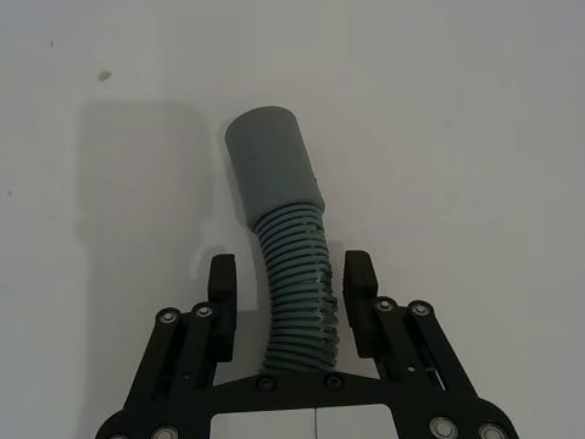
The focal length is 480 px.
[request] How far back from point 312,420 is point 430,178 along the optical axis (inches)? Leave out the unit.
[reply] 2.9
[request] i need the depth for point 44,82
Measure in inches. Leave out the unit.
[reply] 6.7
[request] Distance from camera to the grey collar at 271,166: does it exceed 9 in? Write 1 for yes and 0 for no.
[reply] 0
[request] Which of point 430,415 and point 335,84 is at the front, depth-wise?
[reply] point 430,415
[request] The grey collar at 271,166 and point 44,82: distance (inches)? Leave out the unit.
[reply] 3.5
[request] I want to know how far point 48,124 is from the camera. Measure in inches. Leave out the unit.
[reply] 6.5
